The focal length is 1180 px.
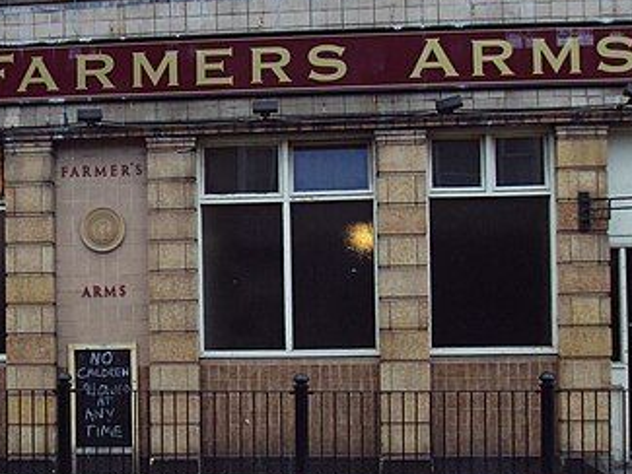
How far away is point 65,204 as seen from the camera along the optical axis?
13755mm

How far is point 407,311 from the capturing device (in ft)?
43.6

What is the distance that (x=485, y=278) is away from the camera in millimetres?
13660

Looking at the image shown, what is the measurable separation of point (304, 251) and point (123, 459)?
319 centimetres

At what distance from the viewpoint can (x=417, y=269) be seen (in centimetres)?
1337

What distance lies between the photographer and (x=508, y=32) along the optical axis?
1351cm

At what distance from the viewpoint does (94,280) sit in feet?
44.9

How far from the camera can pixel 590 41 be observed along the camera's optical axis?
1349 cm

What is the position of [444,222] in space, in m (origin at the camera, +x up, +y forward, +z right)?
(0.16, 13.73, 1.47)

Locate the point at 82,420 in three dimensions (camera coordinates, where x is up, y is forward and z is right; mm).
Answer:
(-2137, 13476, -2710)

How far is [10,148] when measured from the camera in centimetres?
1367

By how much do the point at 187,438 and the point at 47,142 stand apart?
3818 mm

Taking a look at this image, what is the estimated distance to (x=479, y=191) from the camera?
539 inches

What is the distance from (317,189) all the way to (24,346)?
3883 mm

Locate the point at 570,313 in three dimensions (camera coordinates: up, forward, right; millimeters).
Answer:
(-855, 13288, 2807)

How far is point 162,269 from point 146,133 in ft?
5.20

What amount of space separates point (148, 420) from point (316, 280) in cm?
251

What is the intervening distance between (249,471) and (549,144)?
503 centimetres
